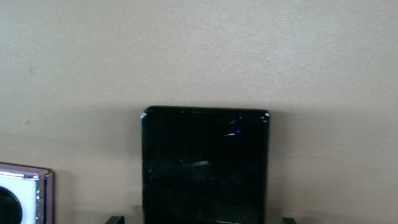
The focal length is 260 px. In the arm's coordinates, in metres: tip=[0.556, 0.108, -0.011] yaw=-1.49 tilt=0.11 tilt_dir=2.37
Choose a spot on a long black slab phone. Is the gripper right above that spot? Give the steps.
Long black slab phone: at (204, 192)
Spot straight below the gripper: (203, 223)
Gap right in the picture ~ 0.003 m
Gap up in the picture ~ 0.027 m
Picture right, in the arm's axes = (cos(yaw), sin(yaw)) = (cos(-1.49), sin(-1.49)) = (0.081, -0.997)
Picture up, in the arm's axes = (-sin(yaw), cos(yaw)) = (0.997, 0.081)
Move = gap right * picture right + gap up * picture up = 0.003 * (0.081, -0.997) + 0.027 * (0.997, 0.081) = (0.027, -0.001) m
Goal = tip + move = (0.556, 0.108) + (0.027, -0.001) = (0.583, 0.107) m
Length of the move = sqrt(0.027**2 + (-0.001)**2) = 0.027 m
Lined up (within 0.02 m)? 0.027 >= 0.02, so no
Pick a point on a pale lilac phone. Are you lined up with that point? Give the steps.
Pale lilac phone: at (24, 216)
Spot straight below the gripper: (203, 223)
Gap right in the picture ~ -0.103 m
Gap up in the picture ~ 0.012 m
Picture right, in the arm's axes = (cos(yaw), sin(yaw)) = (cos(-1.49), sin(-1.49)) = (0.081, -0.997)
Picture up, in the arm's axes = (-sin(yaw), cos(yaw)) = (0.997, 0.081)
Move = gap right * picture right + gap up * picture up = -0.103 * (0.081, -0.997) + 0.012 * (0.997, 0.081) = (0.004, 0.104) m
Goal = tip + move = (0.556, 0.108) + (0.004, 0.104) = (0.560, 0.212) m
Length of the move = sqrt(0.004**2 + 0.104**2) = 0.104 m
Lined up (within 0.02 m)? 0.104 >= 0.02, so no
